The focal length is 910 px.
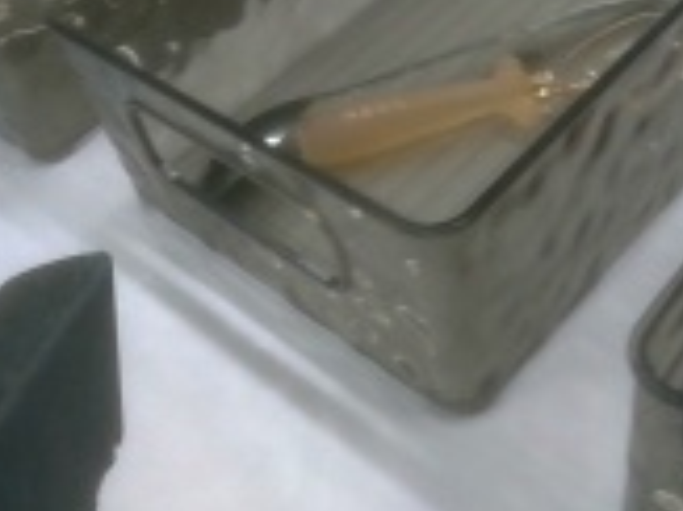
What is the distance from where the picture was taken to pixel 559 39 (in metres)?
0.33

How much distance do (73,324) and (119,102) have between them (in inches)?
7.52

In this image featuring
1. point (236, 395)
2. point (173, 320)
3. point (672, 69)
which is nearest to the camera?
point (672, 69)

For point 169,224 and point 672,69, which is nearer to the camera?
point 672,69

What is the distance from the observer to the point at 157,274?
0.963ft

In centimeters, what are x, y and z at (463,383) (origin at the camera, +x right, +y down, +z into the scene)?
(3.0, 3.2, 23.2)

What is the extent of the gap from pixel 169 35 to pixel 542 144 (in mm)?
151

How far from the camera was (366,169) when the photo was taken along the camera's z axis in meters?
0.30

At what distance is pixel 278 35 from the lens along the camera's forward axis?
336mm

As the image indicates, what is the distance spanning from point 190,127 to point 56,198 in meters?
0.11

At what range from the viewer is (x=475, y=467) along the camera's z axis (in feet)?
0.77

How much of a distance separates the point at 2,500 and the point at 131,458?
19.2 centimetres

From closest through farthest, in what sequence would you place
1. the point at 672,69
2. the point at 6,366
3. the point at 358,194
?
the point at 6,366
the point at 358,194
the point at 672,69

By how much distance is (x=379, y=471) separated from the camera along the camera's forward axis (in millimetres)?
237

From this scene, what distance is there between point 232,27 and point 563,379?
16.6 centimetres

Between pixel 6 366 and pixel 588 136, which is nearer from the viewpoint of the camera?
pixel 6 366

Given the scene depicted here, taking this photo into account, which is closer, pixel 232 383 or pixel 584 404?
pixel 584 404

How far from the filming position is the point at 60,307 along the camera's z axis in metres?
0.08

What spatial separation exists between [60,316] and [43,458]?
0.043 ft

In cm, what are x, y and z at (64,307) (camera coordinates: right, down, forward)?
(-2.5, 0.5, 8.3)

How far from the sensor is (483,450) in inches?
9.28

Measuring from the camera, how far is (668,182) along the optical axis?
10.45 inches

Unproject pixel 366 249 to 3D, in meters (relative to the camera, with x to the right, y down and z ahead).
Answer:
(0.005, -0.001, 0.207)
